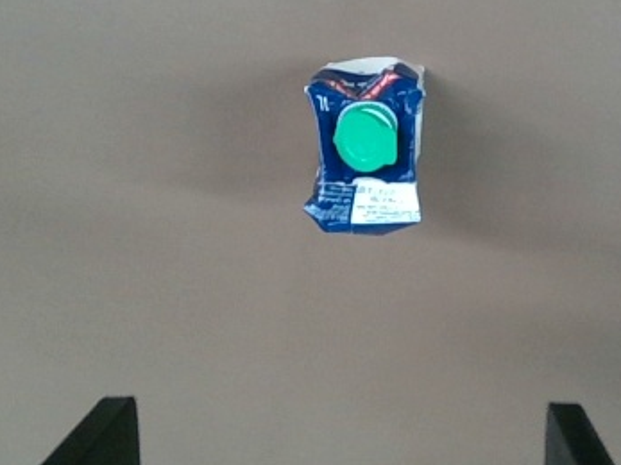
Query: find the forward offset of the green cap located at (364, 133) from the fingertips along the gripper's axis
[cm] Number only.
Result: 18.2
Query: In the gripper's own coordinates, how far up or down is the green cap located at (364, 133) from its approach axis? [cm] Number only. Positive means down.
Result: -5.6
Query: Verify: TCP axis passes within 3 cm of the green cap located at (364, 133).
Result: No.
